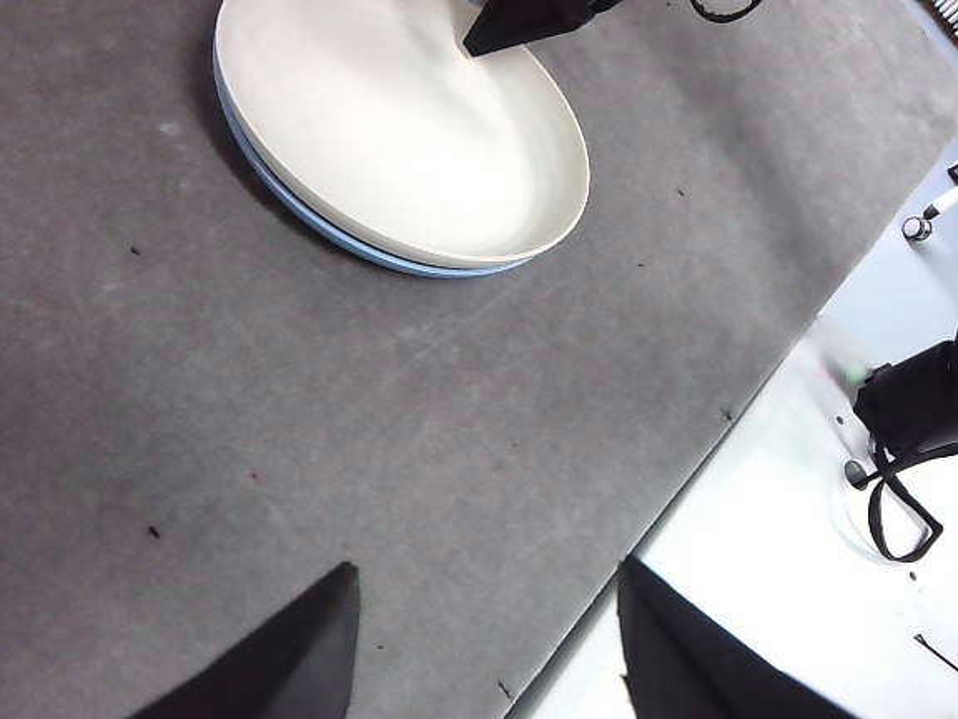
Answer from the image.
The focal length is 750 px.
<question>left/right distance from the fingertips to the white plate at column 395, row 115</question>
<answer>54 mm to the left</answer>
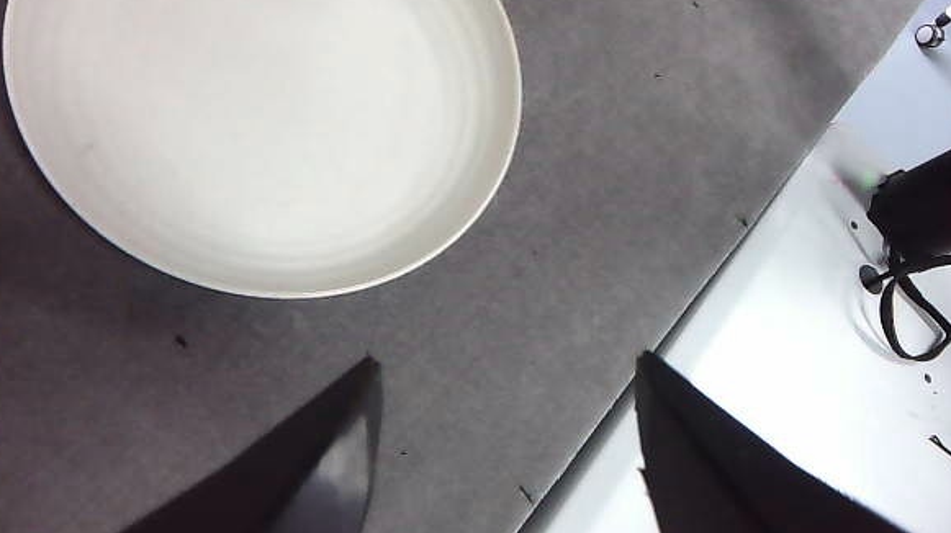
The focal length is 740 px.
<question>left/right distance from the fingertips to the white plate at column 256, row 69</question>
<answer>116 mm to the left</answer>
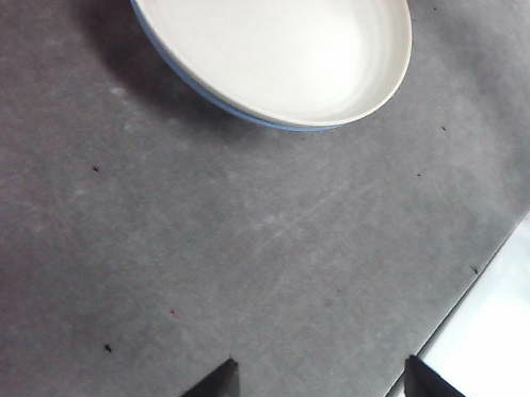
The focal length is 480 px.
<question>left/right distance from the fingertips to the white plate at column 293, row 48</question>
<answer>26 mm to the left</answer>
